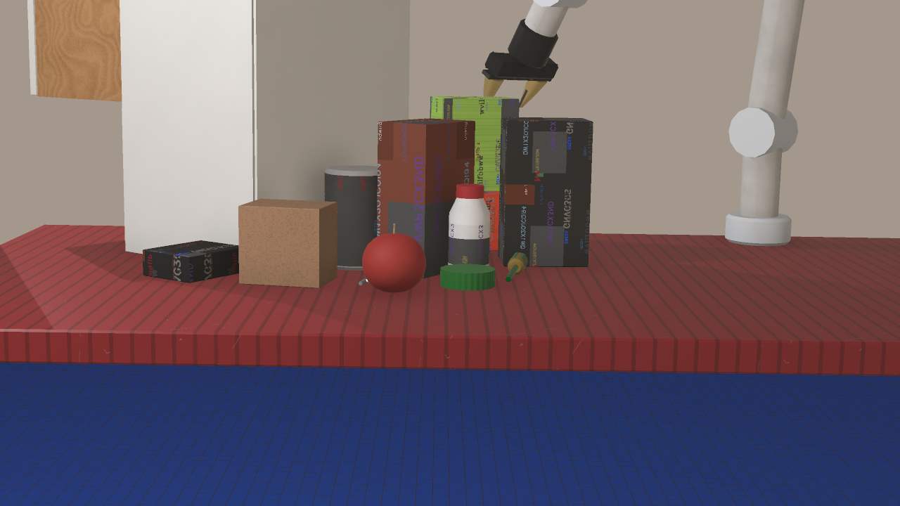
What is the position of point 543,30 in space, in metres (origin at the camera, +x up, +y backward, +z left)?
(0.316, -1.818, -0.133)

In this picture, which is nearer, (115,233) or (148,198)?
(148,198)

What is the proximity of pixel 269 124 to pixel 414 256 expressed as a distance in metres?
0.238

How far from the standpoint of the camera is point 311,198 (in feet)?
4.719

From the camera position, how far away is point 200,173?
4.651ft

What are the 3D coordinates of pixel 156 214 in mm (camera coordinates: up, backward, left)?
(44, -1472, 337)

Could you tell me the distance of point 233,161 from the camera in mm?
1383

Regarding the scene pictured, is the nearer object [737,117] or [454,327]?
[454,327]

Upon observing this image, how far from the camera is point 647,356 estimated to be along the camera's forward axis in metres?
1.107

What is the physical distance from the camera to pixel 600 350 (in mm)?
1106

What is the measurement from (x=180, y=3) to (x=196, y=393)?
8.836ft

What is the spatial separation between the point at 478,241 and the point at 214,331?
35.6cm

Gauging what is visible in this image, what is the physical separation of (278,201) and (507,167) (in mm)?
262

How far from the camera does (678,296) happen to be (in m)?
1.297

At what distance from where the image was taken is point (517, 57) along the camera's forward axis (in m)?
1.840

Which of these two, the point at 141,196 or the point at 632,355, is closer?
the point at 632,355

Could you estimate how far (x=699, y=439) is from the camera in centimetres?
358.4
